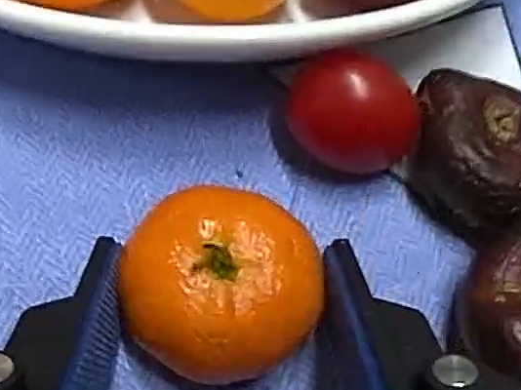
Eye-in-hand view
1. Which way would a fan aimed from the red tomato at (349, 110) at the orange mandarin at (221, 283) push the air, left or right as seen by the camera?
Left.
2. If a hand at the photo's centre reaches for the red tomato at (349, 110), does it go left or right?
Right.
